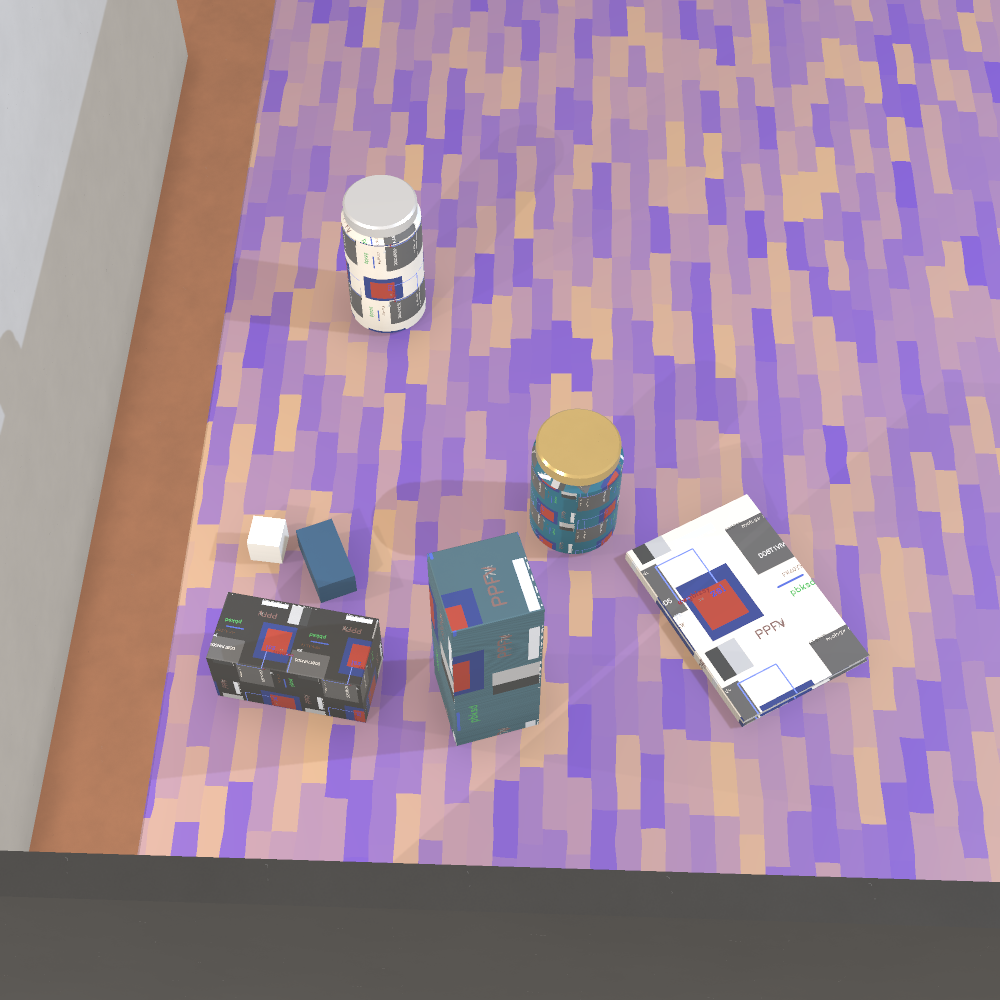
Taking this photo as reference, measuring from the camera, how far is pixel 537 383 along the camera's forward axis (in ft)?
5.11

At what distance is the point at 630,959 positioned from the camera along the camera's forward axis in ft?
2.37

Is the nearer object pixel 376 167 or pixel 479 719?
pixel 479 719

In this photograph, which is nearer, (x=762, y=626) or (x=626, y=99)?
(x=762, y=626)

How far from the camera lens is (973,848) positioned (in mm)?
1302

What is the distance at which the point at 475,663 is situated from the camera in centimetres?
123.4

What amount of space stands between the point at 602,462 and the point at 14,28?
907 millimetres

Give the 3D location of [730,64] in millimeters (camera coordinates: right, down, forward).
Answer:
(257, -486, 1801)

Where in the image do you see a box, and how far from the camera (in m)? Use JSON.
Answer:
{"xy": [296, 656], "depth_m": 1.316}

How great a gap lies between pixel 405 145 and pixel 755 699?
0.73 metres

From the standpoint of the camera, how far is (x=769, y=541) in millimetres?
1447

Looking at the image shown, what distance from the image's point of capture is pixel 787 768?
133.9cm

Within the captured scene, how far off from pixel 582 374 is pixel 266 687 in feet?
1.47

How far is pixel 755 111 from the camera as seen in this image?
1761 millimetres

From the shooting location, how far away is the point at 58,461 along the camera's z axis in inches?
79.07

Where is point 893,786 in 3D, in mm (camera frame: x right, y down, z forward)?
(324, 236, 1331)

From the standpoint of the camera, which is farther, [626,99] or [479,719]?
[626,99]

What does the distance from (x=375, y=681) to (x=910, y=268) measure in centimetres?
70.3

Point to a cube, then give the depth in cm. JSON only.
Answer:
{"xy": [268, 539], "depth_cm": 142.5}
